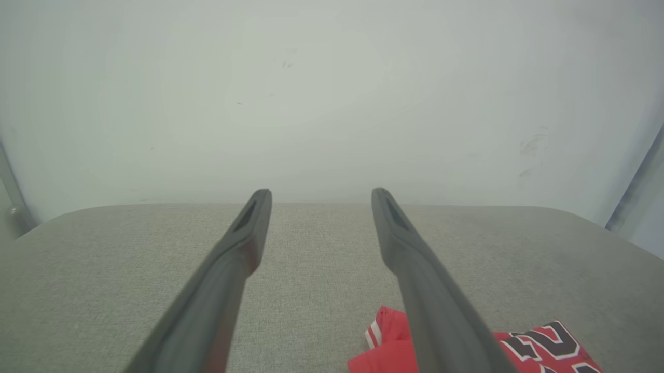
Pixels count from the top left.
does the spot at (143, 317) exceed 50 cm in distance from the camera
no
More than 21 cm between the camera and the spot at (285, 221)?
yes
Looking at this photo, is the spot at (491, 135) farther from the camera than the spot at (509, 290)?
yes
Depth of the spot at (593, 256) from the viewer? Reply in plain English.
I'd estimate 40.3 cm.
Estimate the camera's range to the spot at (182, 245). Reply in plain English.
Maybe 34.3 cm.
